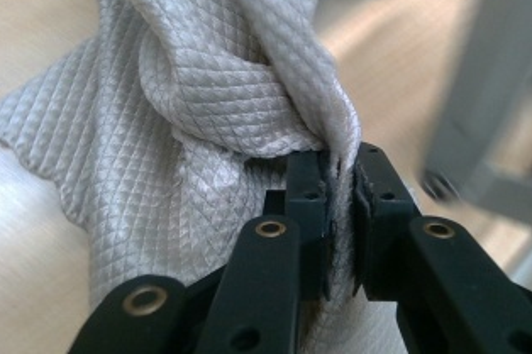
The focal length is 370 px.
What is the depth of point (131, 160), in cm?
9.1
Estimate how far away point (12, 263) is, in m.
0.093
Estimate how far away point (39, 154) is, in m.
0.083
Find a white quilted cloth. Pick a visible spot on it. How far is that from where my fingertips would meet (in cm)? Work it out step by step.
Where the fingertips would meet: pixel (327, 175), depth ≈ 11.4 cm
White quilted cloth: pixel (155, 122), depth ≈ 9.7 cm
Forward = object depth - fingertip depth = 9.7 - 11.4 = -1.7 cm
Right of the fingertips ≈ -4.7 cm
Down from the fingertips ≈ -1.5 cm
Distance = sqrt(forward^2 + right^2 + down^2) = sqrt((-1.7)^2 + (-4.7)^2 + (-1.5)^2) = 5.2 cm
